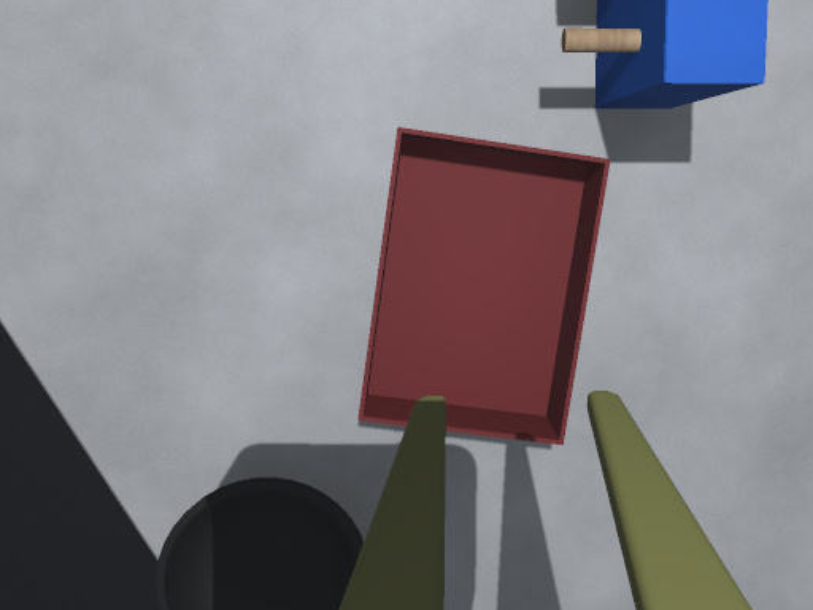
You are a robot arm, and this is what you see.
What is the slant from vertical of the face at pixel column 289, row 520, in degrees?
90
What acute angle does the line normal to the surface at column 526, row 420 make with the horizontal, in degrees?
2
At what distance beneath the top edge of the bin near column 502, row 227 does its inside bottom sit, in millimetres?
27
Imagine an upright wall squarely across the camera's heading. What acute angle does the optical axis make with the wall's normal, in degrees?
80
